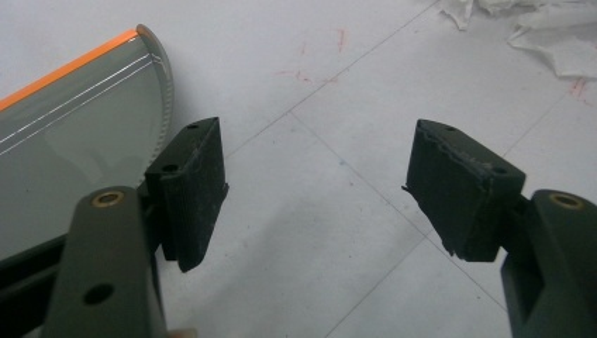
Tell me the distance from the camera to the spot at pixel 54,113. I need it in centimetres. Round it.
18
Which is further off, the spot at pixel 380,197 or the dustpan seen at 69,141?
dustpan seen at 69,141
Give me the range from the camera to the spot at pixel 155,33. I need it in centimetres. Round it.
21
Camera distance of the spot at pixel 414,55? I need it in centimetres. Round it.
18
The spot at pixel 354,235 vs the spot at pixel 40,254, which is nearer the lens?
spot at pixel 40,254
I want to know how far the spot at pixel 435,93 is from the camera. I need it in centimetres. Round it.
16
